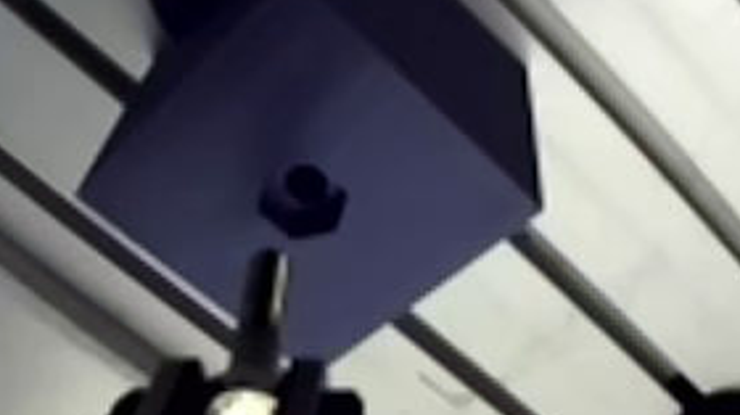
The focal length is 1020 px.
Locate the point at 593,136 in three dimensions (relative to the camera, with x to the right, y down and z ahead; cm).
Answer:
(6.3, -2.1, 28.5)

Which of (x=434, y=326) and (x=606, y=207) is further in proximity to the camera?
(x=434, y=326)

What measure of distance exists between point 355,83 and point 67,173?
0.449ft

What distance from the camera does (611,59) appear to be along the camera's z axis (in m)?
0.270

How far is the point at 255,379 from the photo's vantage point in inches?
6.77

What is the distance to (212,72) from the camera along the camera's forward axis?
0.205m

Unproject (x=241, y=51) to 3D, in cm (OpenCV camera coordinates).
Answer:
(-2.6, -3.1, 20.2)

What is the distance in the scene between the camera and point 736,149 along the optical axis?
28.2 centimetres

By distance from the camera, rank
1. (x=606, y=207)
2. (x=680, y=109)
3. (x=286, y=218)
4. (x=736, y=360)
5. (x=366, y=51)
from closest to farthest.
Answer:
1. (x=366, y=51)
2. (x=286, y=218)
3. (x=680, y=109)
4. (x=606, y=207)
5. (x=736, y=360)

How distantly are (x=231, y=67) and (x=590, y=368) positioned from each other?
185mm

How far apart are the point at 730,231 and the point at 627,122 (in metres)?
0.053

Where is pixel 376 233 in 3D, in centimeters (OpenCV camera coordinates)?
(0.1, 0.6, 22.3)

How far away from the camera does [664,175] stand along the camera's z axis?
293 mm

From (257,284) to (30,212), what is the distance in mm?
150

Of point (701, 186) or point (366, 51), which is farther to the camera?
point (701, 186)

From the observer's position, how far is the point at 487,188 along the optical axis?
8.48 inches

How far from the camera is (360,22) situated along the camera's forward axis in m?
0.202

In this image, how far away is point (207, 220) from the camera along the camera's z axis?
0.225 m

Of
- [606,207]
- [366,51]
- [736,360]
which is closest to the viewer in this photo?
[366,51]

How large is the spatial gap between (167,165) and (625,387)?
191 millimetres

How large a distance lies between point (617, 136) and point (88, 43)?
15.6 centimetres

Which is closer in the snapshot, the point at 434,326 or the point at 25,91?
the point at 25,91

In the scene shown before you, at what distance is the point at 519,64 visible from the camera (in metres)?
0.271
